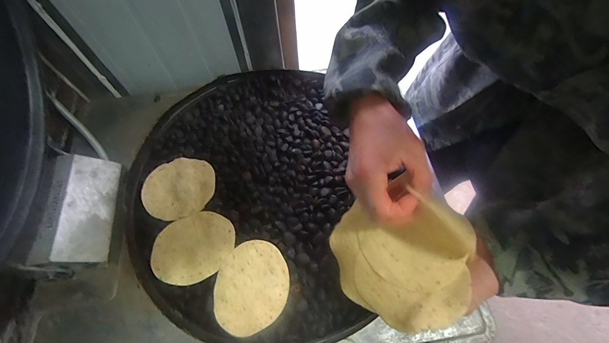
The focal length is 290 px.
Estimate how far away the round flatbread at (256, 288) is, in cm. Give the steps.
Edge pixels: (251, 239), (251, 335)
True size ~ 15.4 cm
Apparent size = 335 - 239 = 96 px
Distance from the camera = focal length * true size / apparent size = 290 * 15.4 / 96 = 46.5 cm
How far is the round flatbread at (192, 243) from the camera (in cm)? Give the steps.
Edge pixels: (152, 248), (234, 248)
True size ~ 13.9 cm
Apparent size = 234 - 152 = 82 px
Distance from the camera = focal length * true size / apparent size = 290 * 13.9 / 82 = 49.2 cm
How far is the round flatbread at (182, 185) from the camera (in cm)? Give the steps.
Edge pixels: (141, 188), (215, 188)
True size ~ 14.2 cm
Apparent size = 215 - 141 = 74 px
Distance from the camera = focal length * true size / apparent size = 290 * 14.2 / 74 = 55.6 cm
